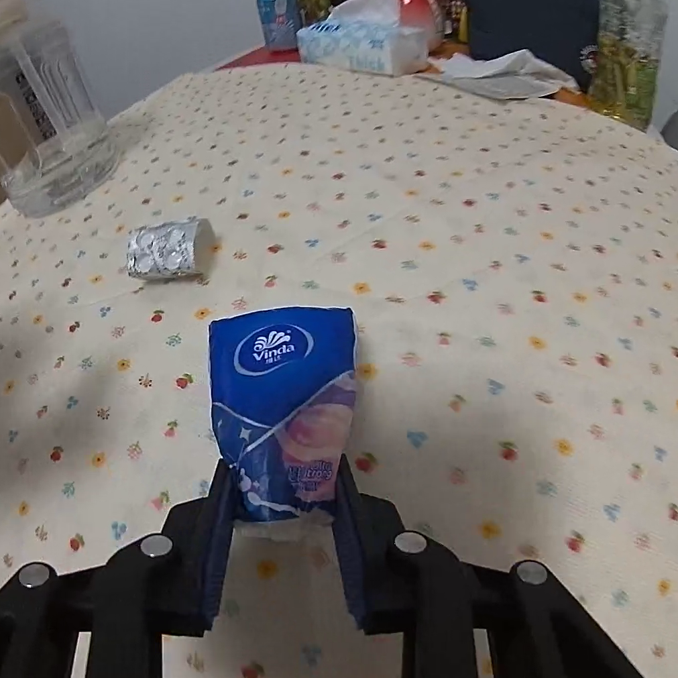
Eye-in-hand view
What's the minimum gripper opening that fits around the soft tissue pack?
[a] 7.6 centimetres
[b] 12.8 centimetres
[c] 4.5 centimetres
c

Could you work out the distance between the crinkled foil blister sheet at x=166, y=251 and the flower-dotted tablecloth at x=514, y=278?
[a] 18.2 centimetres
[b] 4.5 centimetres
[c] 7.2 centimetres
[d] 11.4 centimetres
a

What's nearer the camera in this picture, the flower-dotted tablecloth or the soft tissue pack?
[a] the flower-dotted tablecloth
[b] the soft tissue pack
b

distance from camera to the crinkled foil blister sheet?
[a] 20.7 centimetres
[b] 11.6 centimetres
a

